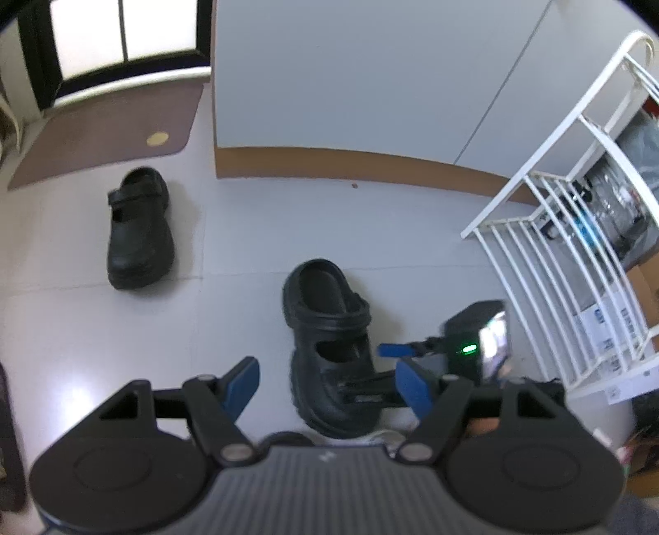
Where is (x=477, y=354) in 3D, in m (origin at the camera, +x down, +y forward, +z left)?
(0.052, 0.217, -0.119)

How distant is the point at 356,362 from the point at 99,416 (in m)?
0.308

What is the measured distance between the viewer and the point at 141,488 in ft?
0.133

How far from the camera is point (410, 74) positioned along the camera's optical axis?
362 millimetres

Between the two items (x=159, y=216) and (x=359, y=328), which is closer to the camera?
(x=359, y=328)

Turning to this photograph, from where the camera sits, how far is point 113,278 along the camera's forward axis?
0.345 meters

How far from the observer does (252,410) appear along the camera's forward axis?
0.369m

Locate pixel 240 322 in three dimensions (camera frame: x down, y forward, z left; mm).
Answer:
(49, 421, 124)

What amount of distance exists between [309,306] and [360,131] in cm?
30.4

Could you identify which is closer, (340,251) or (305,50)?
(305,50)

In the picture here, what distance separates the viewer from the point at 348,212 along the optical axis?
550mm

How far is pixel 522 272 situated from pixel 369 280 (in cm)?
37.3

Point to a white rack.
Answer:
(577, 231)

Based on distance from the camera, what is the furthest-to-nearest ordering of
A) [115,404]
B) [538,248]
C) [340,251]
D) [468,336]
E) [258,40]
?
[538,248]
[340,251]
[258,40]
[468,336]
[115,404]

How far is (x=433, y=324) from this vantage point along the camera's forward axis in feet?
1.559

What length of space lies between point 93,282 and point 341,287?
1.339 feet

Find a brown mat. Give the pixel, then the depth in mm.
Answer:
[107, 124], 577 mm

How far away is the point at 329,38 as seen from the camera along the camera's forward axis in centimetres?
30.1

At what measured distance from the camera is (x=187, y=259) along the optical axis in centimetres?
45.0
